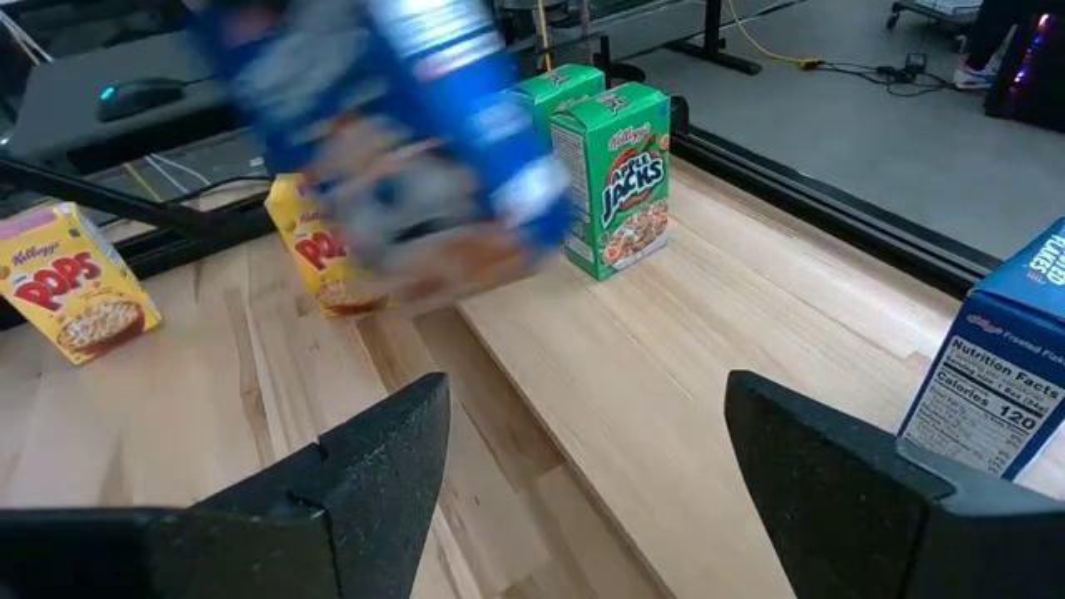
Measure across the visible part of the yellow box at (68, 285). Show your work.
True span ≈ 13.3 cm
Edge pixels: (18, 215), (112, 348)
Apparent span = sqrt((112 - 18)^2 + (348 - 215)^2) = 163 px
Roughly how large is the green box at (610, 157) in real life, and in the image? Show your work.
True span ≈ 13.3 cm
Edge pixels: (610, 90), (610, 275)
Apparent span = 275 - 90 = 185 px
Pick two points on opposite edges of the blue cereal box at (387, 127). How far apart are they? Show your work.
True span ≈ 8.6 cm
Edge pixels: (297, 172), (510, 66)
Apparent span = sqrt((510 - 297)^2 + (172 - 66)^2) = 238 px
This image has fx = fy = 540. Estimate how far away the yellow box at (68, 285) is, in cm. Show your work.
Distance = focal length * true span / apparent span = 540 * 13.3 / 163 = 44.1 cm
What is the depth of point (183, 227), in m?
0.582
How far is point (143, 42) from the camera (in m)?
1.203
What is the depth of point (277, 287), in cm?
54.5
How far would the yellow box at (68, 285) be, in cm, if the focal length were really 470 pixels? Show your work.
Distance = focal length * true span / apparent span = 470 * 13.3 / 163 = 38.3 cm
